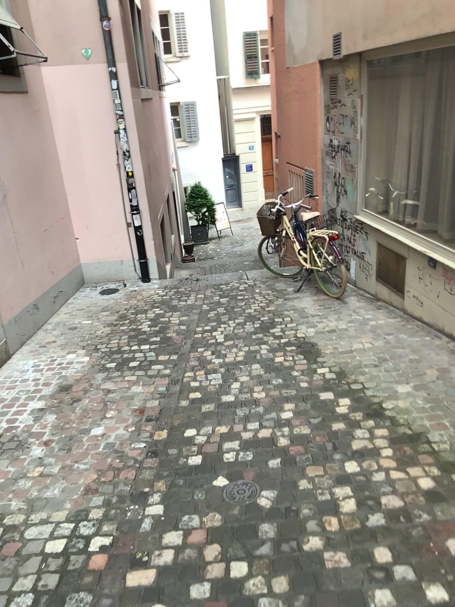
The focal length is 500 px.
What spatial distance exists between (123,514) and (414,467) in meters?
1.47

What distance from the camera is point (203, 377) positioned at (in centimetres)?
395

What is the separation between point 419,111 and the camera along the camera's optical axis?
4539 mm

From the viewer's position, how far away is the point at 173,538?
2260mm

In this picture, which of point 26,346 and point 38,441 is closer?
point 38,441

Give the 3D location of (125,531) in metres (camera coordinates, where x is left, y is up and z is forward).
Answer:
(0.47, -1.09, 2.34)

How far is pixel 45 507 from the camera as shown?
2559 mm

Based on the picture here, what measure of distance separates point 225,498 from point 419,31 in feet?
12.0

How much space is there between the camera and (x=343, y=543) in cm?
210

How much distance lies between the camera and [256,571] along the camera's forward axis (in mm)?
2016

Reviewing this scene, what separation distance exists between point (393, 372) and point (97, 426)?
2104 millimetres

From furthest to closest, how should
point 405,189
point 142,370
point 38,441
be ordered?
point 405,189 → point 142,370 → point 38,441

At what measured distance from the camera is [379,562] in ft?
6.53

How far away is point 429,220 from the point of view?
454cm

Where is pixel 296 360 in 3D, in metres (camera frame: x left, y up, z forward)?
(-0.56, -0.51, 4.05)

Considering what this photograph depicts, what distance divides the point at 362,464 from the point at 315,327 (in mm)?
2184

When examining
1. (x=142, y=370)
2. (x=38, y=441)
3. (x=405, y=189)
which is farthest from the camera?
(x=405, y=189)

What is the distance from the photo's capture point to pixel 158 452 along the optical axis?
2.96 metres

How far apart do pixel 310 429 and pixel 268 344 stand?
151 centimetres

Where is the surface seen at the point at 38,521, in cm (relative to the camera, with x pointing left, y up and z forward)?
(92, -110, 245)

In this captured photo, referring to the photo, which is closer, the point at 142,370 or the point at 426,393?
the point at 426,393

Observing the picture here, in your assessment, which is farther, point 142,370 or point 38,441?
point 142,370

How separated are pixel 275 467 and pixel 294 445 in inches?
8.8
